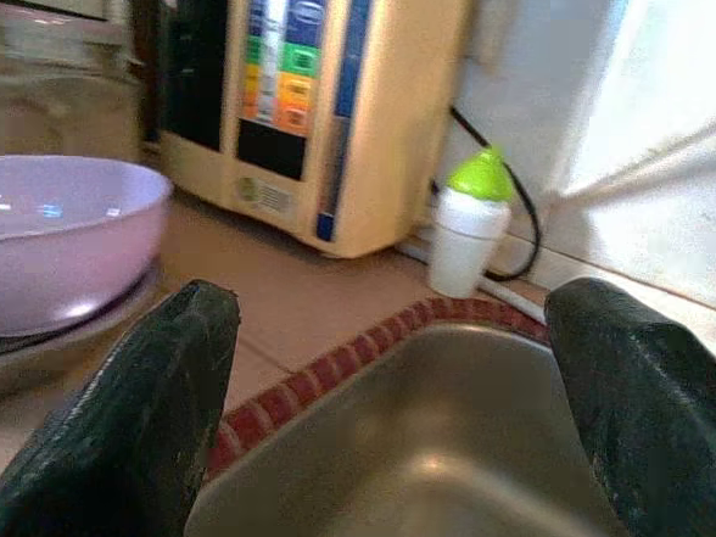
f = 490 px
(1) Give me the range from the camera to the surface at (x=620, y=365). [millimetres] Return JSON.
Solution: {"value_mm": 74}
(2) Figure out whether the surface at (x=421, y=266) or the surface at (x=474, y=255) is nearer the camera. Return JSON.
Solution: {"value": "surface at (x=474, y=255)"}
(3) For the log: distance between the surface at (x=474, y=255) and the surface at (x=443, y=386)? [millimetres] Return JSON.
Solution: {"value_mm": 106}
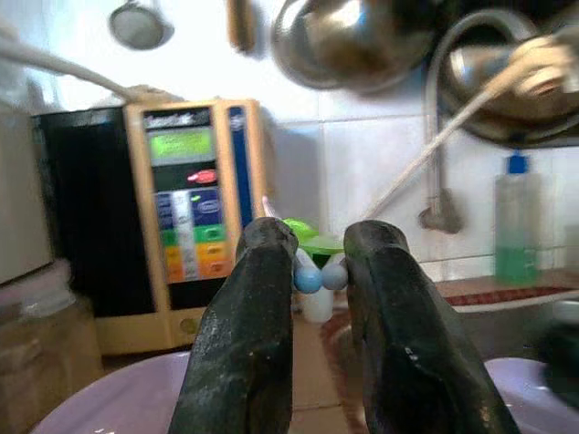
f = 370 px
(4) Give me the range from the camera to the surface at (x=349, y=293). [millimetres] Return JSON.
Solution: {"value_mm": 97}
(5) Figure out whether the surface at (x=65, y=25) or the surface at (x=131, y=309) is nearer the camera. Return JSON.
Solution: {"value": "surface at (x=131, y=309)"}
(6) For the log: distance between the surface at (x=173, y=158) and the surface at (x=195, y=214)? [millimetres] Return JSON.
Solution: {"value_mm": 65}
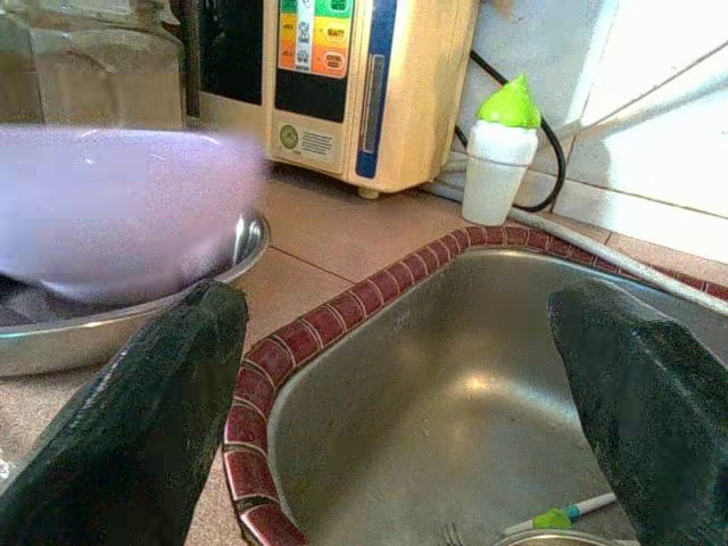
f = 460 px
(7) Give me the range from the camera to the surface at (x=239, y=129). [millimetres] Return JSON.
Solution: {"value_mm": 420}
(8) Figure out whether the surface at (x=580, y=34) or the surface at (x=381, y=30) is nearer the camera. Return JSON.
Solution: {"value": "surface at (x=381, y=30)"}
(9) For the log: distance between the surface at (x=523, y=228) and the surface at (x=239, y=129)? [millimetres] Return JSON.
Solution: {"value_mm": 272}
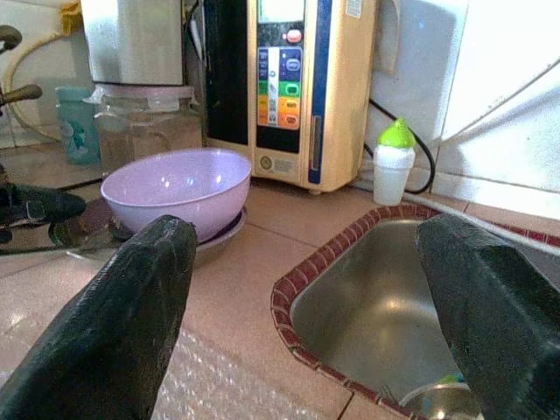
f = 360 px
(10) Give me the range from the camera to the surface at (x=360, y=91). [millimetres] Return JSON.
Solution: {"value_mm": 480}
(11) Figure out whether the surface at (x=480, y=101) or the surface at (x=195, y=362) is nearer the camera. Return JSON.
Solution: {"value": "surface at (x=195, y=362)"}
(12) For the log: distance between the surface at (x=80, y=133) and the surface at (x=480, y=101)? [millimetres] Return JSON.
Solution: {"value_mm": 653}
